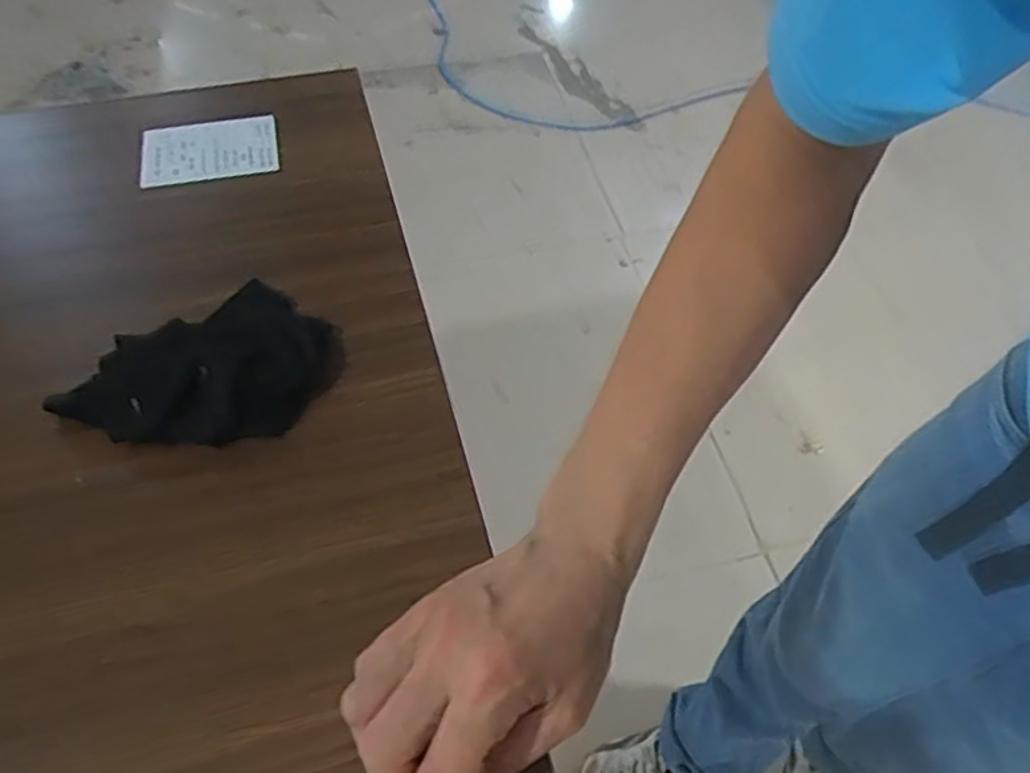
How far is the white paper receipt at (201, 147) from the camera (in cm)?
61.3
